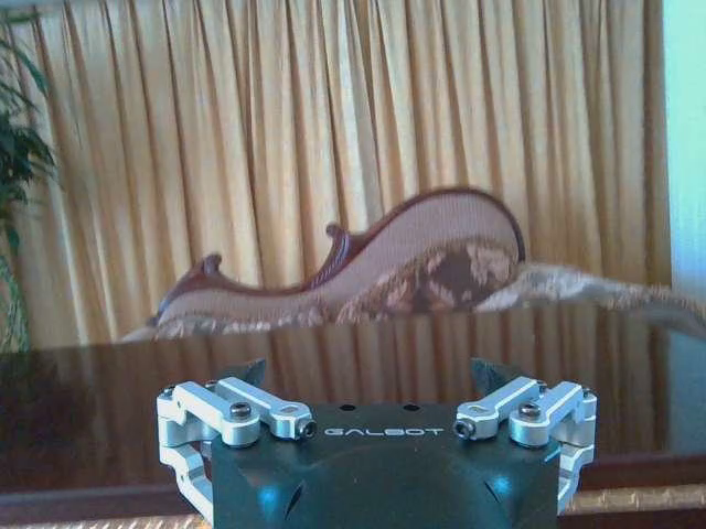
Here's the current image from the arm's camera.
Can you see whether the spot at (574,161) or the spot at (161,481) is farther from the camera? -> The spot at (574,161).
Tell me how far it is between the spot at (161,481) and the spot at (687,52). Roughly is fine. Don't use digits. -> Eight feet.
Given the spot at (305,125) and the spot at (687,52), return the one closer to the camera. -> The spot at (687,52).
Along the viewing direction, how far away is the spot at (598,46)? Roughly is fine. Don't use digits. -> Eight feet.
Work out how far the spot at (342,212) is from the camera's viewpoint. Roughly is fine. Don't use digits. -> Eight feet.
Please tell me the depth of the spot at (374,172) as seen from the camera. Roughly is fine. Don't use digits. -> Eight feet.
